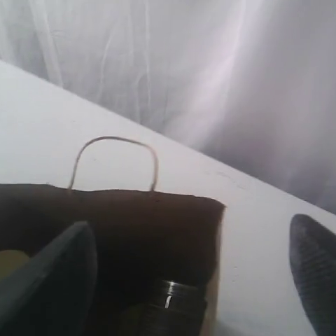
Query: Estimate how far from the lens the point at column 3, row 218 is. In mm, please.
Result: Maybe 324 millimetres.
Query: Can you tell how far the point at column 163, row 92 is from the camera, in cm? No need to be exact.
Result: The point at column 163, row 92 sits about 79 centimetres away.
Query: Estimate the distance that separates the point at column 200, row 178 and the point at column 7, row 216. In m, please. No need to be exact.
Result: 0.41 metres or so.
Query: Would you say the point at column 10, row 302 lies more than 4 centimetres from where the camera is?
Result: Yes
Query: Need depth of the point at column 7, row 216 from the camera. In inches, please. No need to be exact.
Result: Estimated at 13 inches.
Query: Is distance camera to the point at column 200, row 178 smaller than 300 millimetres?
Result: No
